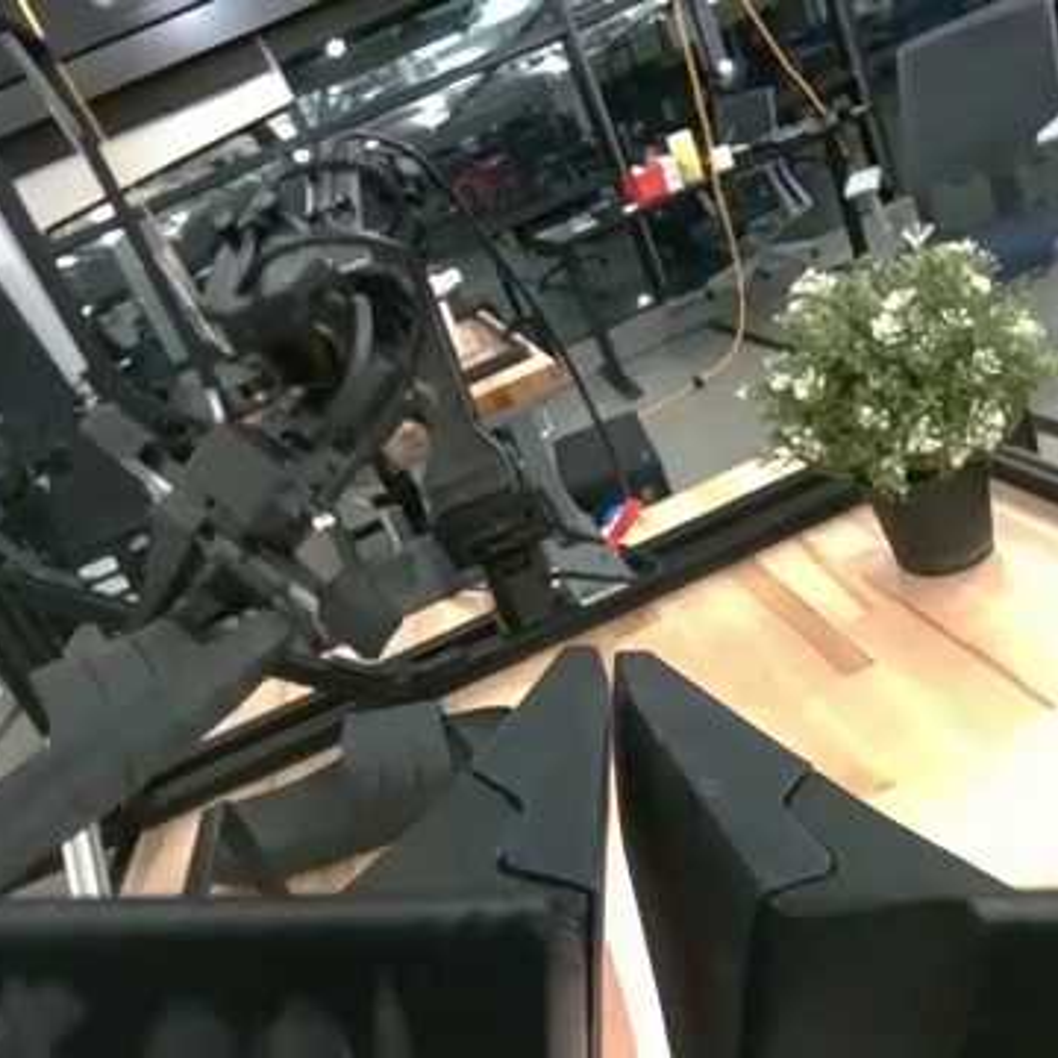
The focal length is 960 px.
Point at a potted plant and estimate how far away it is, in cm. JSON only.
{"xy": [918, 362], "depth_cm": 56.8}
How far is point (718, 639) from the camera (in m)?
0.697
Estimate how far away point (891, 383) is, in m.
0.576
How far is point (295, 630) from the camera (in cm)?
47.9
